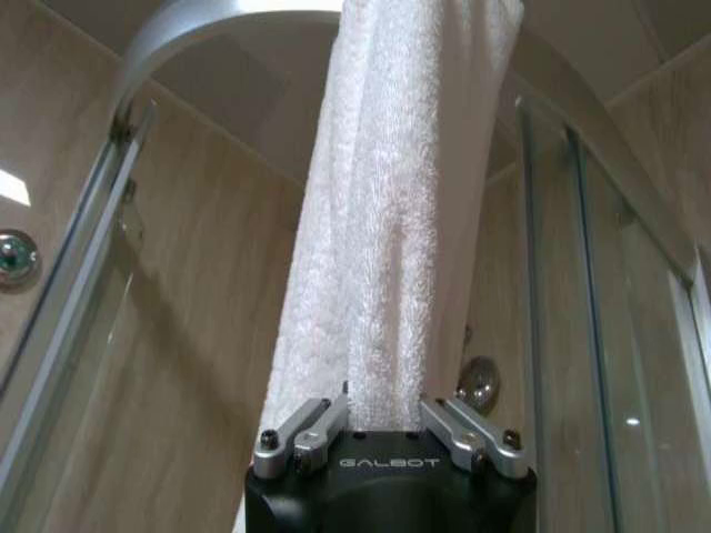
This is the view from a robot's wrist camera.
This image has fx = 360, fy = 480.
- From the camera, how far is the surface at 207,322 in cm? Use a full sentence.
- In camera coordinates, the surface at 207,322 has a depth of 96.4 cm.
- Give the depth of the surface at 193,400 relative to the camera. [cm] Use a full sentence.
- From the lens, the surface at 193,400 is about 90.8 cm away.
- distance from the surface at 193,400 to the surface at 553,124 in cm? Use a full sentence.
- The surface at 193,400 and the surface at 553,124 sit about 88.4 cm from each other.
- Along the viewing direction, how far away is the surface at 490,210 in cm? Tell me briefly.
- The surface at 490,210 is at a depth of 98.8 cm.
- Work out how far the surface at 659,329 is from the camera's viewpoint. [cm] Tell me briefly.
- The surface at 659,329 is at a depth of 57.0 cm.
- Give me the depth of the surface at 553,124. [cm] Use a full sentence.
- The camera sees the surface at 553,124 at a depth of 41.6 cm.
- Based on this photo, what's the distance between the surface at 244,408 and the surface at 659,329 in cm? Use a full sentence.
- Taking depth into account, the surface at 244,408 and the surface at 659,329 are 90.2 cm apart.
